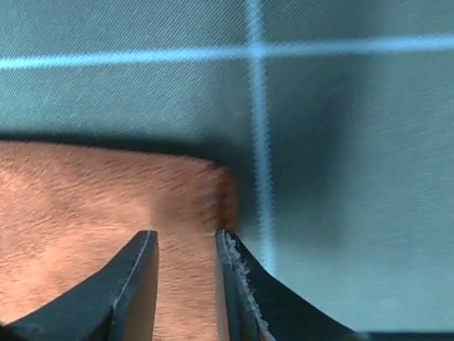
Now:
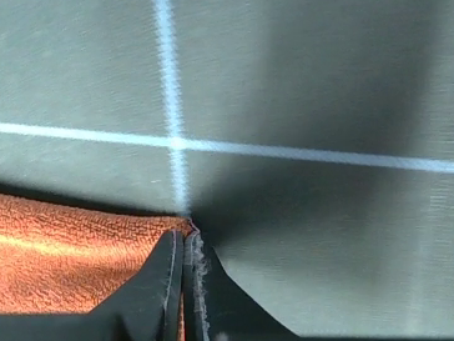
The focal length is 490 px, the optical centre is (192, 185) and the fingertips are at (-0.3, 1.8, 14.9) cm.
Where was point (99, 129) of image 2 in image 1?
[162, 48]
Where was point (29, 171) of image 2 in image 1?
[78, 109]
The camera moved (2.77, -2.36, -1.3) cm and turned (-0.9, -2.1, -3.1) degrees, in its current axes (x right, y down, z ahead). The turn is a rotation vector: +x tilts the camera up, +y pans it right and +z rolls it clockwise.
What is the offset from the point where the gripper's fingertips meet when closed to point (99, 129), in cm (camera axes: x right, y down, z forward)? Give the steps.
In image 1: (162, 48)
Lens distortion: small
Corrected for the turn = (162, 48) rotated by (0.9, 2.1, 3.1) degrees = (188, 39)
Parallax in y = 39 - 129 = -90 px
Pixels from centre = 39 - 185 = -146 px
Depth = (focal length · move down - pixels from centre · move ahead) / parallax = (490 · (-2.36) - (-146) · (-1.3)) / (-90) = (-1156.4 - 189.8) / (-90) = -1346.2 / (-90) = 15.0 cm
Right of the camera = (x - centre x) · depth / focal length = (99 - 192) · 15.0 / 490 = -2.8 cm
Down from the camera = (y - centre y) · depth / focal length = (129 - 185) · 15.0 / 490 = -1.7 cm
Offset = (right, down, depth) - fingertips = (-2.8, -1.7, 15.0) - (-0.3, 1.8, 14.9) = (-2.5, -3.5, 0.1) cm
Between the fingers? no
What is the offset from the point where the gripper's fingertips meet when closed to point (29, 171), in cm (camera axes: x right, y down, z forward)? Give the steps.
In image 1: (78, 109)
Lens distortion: small
Corrected for the turn = (78, 109) rotated by (0.9, 2.1, 3.1) degrees = (101, 96)
Parallax in y = 96 - 171 = -75 px
Pixels from centre = 96 - 185 = -89 px
Depth = (focal length · move down - pixels from centre · move ahead) / parallax = (490 · (-2.36) - (-89) · (-1.3)) / (-75) = (-1156.4 - 115.7) / (-75) = -1272.1 / (-75) = 17.0 cm
Right of the camera = (x - centre x) · depth / focal length = (29 - 192) · 17.0 / 490 = -5.7 cm
Down from the camera = (y - centre y) · depth / focal length = (171 - 185) · 17.0 / 490 = -0.5 cm
Offset = (right, down, depth) - fingertips = (-5.7, -0.5, 17.0) - (-0.3, 1.8, 14.9) = (-5.4, -2.3, 2.1) cm
Between the fingers? no
